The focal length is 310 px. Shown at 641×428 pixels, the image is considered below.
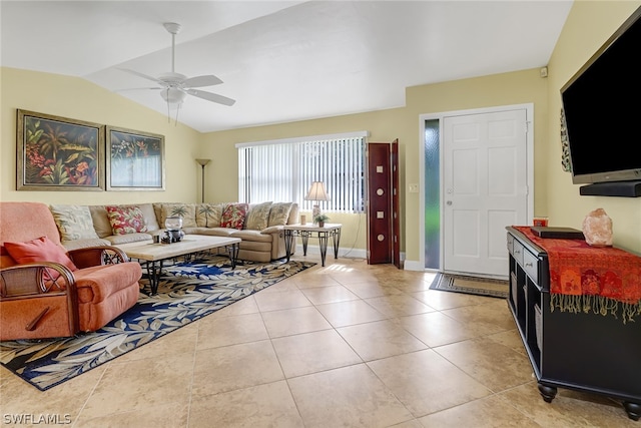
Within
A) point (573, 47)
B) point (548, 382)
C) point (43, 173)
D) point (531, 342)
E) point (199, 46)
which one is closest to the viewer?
point (548, 382)

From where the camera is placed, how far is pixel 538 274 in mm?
1591

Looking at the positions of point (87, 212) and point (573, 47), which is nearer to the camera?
point (573, 47)

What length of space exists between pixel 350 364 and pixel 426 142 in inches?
128

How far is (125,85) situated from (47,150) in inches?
56.2

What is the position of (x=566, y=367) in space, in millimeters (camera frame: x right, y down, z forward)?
(1235, 770, 1573)

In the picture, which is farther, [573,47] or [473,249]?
[473,249]

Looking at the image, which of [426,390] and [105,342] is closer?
[426,390]

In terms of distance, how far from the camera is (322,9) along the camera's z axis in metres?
2.88

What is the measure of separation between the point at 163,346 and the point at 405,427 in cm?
171

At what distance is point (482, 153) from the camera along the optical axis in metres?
3.96

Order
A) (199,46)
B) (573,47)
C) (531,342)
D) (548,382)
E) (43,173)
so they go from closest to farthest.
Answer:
(548,382) → (531,342) → (573,47) → (199,46) → (43,173)

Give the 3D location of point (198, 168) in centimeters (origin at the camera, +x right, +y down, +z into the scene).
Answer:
(-267, -99, 688)

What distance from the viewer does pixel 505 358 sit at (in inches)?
80.8

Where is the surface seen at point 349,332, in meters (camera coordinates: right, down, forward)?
(0.22, 0.93, 2.46)

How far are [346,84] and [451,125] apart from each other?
1.53m

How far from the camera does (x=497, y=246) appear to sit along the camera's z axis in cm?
392

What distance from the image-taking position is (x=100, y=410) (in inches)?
61.3

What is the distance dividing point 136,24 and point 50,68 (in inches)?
83.1

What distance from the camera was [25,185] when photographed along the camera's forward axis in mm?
4113

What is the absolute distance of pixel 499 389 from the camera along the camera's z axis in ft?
5.67

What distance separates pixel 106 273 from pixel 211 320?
92 cm

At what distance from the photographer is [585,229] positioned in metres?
1.75
